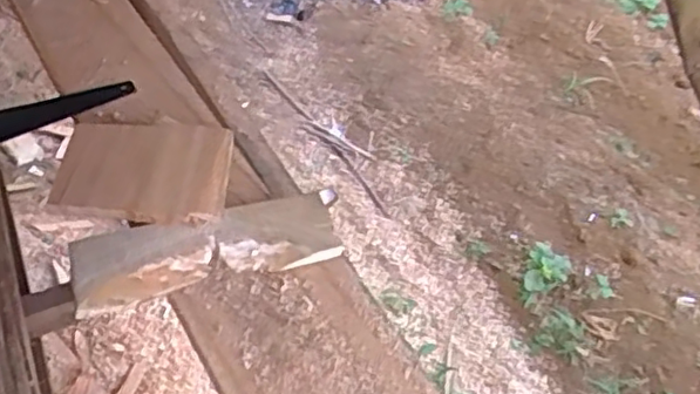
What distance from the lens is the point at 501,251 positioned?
2428mm

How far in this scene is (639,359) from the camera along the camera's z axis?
229.0 centimetres

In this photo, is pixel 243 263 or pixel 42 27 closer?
pixel 243 263

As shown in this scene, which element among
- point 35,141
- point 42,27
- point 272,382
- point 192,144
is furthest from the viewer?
point 35,141

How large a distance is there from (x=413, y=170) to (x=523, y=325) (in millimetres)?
627

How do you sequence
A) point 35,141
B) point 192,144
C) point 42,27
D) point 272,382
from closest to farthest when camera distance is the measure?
1. point 272,382
2. point 192,144
3. point 42,27
4. point 35,141

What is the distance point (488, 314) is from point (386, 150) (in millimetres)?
663

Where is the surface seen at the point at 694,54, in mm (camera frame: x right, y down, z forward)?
(226, -95, 506)

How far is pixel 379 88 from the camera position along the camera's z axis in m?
2.83

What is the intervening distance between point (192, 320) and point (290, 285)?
11.1 centimetres

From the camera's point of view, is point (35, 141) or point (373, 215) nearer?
point (35, 141)

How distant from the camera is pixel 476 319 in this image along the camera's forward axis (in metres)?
2.35

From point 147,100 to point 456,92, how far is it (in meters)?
1.91

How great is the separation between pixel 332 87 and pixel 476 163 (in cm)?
60.0

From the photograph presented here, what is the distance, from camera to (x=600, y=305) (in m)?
2.31

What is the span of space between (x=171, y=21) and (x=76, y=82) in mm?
219

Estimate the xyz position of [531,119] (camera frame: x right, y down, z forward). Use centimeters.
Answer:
(69.2, -30.2, 289.3)

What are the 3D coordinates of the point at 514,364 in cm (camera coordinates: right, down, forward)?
(48.4, 49.6, 229.3)

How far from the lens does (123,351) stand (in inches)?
55.91

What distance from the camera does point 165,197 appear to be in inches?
32.13

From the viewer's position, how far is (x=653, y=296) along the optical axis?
7.805 feet

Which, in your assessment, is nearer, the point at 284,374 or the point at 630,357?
the point at 284,374

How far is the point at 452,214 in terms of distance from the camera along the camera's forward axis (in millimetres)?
2508
